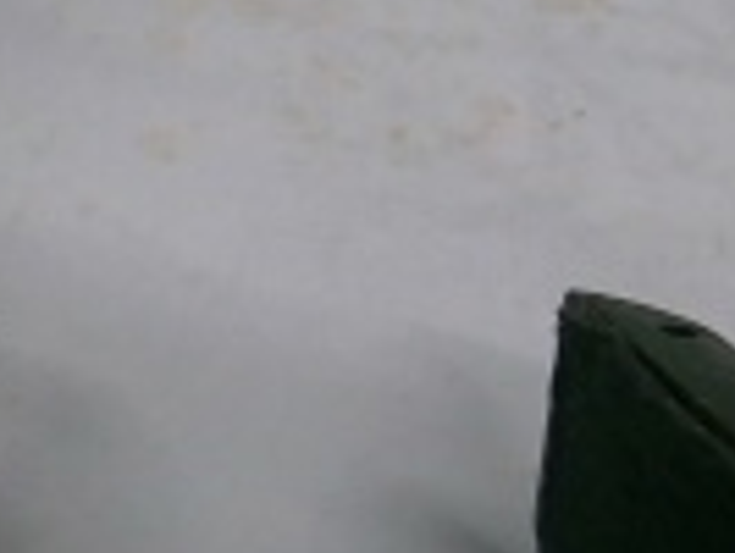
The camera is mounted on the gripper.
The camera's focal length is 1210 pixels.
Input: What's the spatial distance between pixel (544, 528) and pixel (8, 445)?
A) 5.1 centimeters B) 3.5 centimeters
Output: A
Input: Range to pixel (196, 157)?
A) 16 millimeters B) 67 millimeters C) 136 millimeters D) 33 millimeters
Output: C
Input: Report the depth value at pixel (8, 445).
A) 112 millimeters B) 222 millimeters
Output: A
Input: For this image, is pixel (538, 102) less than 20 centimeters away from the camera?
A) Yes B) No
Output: A
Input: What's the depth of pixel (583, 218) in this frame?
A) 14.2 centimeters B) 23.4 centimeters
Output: A
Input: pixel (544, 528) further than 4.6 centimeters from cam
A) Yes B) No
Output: A
